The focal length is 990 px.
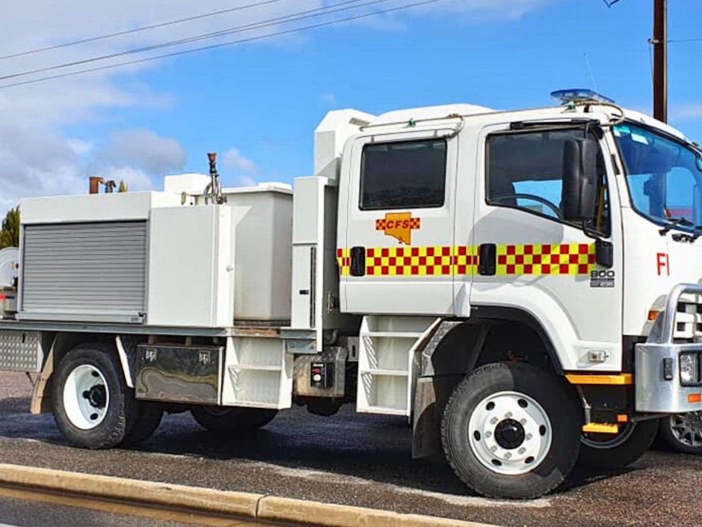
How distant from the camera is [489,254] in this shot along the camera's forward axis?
7.84 metres

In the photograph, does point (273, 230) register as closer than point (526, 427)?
No

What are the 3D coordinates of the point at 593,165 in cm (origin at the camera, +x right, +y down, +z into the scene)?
(179, -73, 731)

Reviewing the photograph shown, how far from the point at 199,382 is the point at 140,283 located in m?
1.20

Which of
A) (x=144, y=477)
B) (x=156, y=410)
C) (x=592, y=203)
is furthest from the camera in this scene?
(x=156, y=410)

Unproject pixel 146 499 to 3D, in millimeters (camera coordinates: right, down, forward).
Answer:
(-1603, 1846, 7799)

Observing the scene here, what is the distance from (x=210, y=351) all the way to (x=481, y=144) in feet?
10.6

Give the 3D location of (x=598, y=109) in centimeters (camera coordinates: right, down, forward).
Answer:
(192, -119, 769)

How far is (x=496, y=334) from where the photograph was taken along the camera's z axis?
329 inches

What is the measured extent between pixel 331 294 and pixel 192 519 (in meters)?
2.45

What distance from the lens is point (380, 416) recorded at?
42.4 feet

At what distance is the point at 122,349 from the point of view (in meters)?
9.90

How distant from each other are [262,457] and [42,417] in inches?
165

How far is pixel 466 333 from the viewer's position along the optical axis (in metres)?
8.31

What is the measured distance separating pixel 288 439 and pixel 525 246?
4.55 m

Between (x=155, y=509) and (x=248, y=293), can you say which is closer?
(x=155, y=509)

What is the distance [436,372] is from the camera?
823 centimetres

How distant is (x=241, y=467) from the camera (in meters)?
9.21

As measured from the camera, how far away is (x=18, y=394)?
1543cm

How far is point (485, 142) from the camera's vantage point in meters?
8.02

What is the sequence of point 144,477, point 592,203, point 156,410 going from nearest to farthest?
point 592,203 → point 144,477 → point 156,410

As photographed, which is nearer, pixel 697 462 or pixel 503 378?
pixel 503 378

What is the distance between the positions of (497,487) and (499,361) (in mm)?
1124
